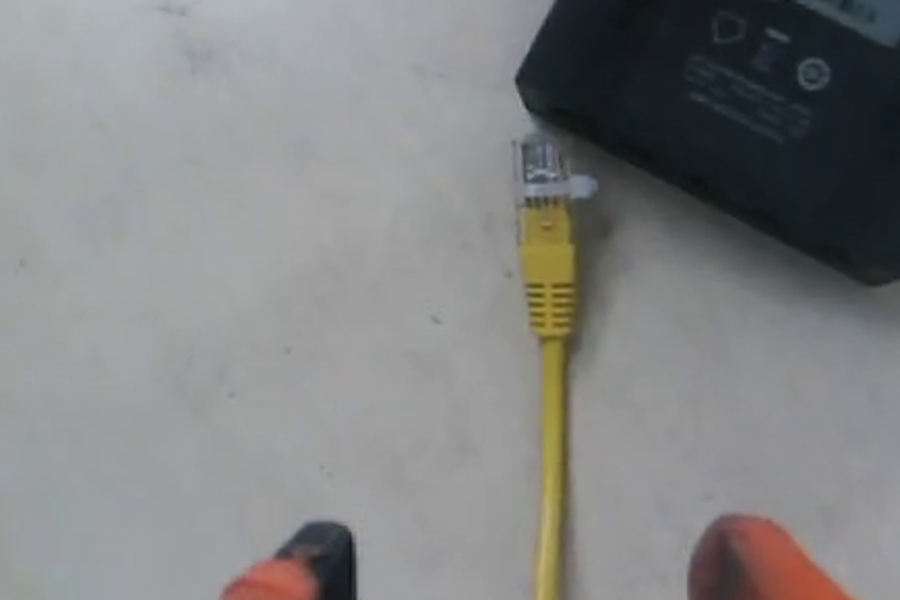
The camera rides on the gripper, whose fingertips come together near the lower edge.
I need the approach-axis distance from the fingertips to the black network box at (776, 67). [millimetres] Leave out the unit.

93

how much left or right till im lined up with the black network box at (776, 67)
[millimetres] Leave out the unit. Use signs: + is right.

45

